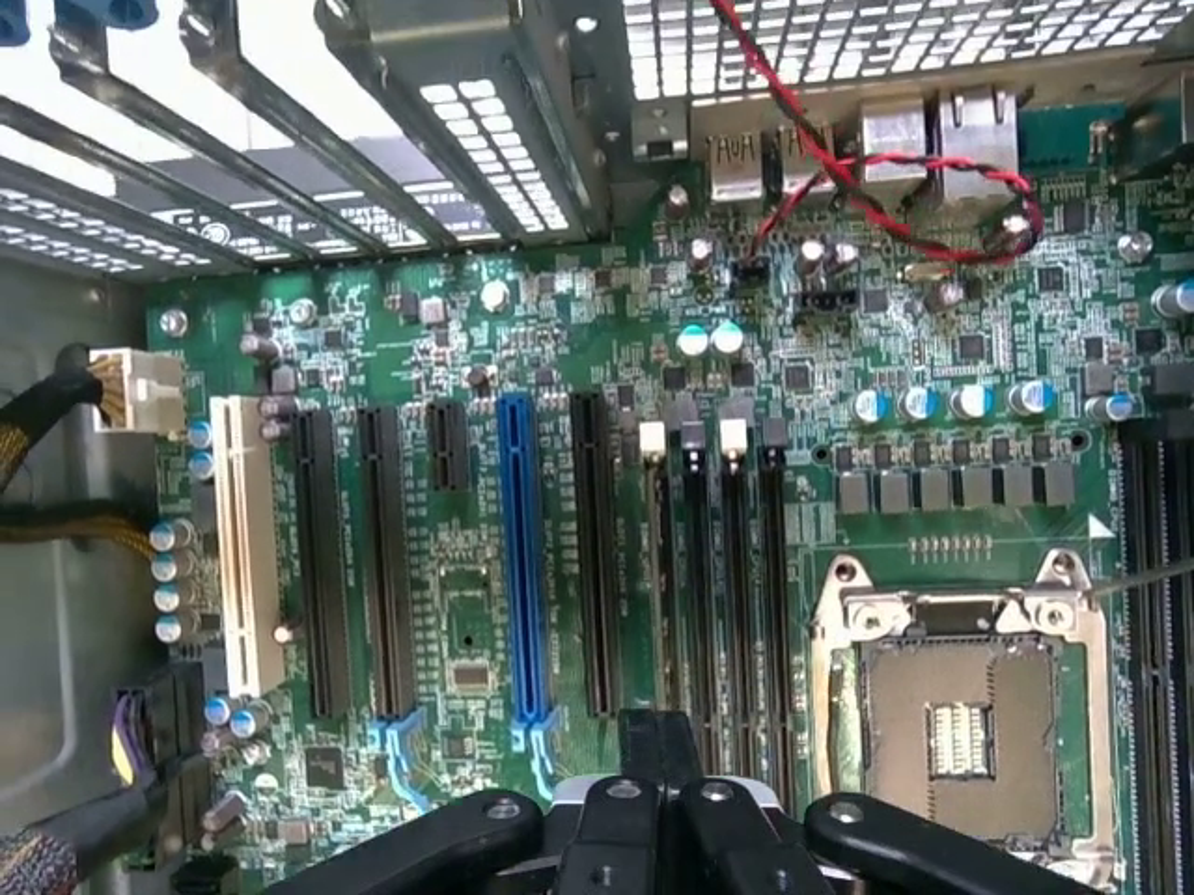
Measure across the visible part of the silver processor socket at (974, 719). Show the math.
Physical span ≈ 7.7 cm
Edges: (815, 722), (1109, 717)
Apparent span = √((1109 - 815)² + (722 - 717)²) = 294 px
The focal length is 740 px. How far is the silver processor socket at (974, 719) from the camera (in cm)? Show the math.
Distance = focal length · physical span / apparent span = 740 · 7.7 / 294 = 19.4 cm
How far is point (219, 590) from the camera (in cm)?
22.3
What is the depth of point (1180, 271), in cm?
18.9
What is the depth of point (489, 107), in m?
0.122
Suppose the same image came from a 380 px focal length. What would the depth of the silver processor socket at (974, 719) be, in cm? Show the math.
Distance = focal length · physical span / apparent span = 380 · 7.7 / 294 = 10.0 cm
